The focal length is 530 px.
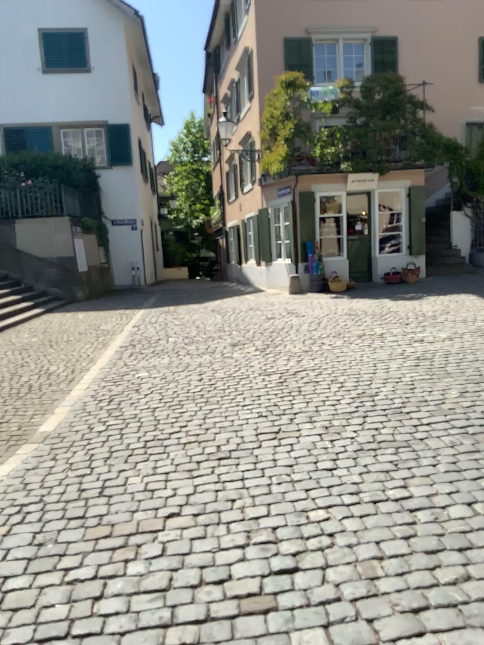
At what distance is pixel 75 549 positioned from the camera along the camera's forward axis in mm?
2793

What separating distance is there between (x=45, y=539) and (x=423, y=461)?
2358mm

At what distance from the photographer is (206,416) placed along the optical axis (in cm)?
469

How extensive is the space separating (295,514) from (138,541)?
2.82 feet

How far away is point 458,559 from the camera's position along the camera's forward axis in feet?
7.92

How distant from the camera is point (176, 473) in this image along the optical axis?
11.8 feet

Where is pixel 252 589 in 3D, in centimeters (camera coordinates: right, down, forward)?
(4, 119, 234)

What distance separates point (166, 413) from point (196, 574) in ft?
7.88

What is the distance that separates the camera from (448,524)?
2707 millimetres

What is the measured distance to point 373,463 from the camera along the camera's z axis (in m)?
3.50

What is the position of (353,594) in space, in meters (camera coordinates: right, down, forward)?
(0.47, 1.17, 2.25)

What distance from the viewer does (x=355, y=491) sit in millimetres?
3148

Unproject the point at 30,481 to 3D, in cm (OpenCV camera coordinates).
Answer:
(-149, 113, 370)

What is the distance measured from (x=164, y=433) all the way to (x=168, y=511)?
4.29ft

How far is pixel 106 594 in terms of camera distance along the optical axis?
2400mm

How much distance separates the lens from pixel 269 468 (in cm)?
357
